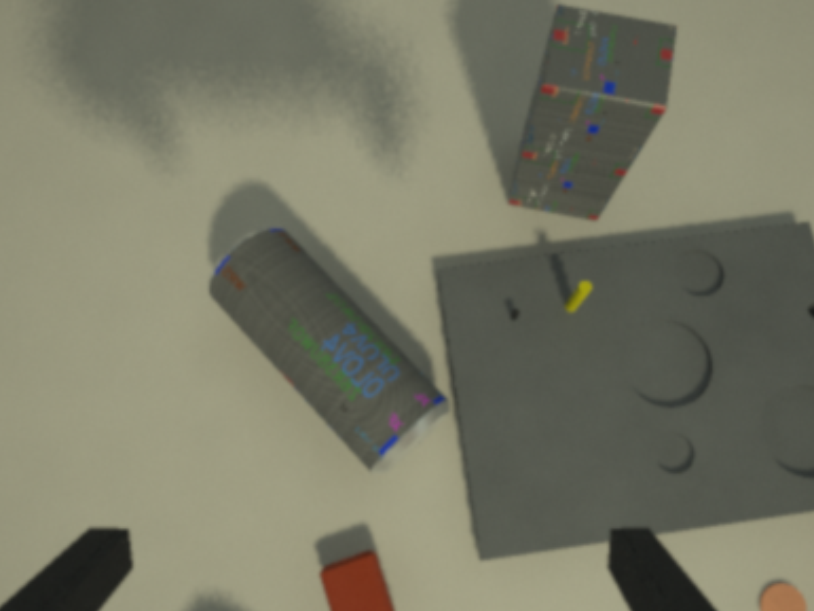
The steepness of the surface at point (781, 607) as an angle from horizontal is 0°.
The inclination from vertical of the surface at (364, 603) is 90°.
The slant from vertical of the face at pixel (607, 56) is 90°.
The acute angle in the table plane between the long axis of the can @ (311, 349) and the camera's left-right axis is 47°.
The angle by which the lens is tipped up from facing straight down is 18°.
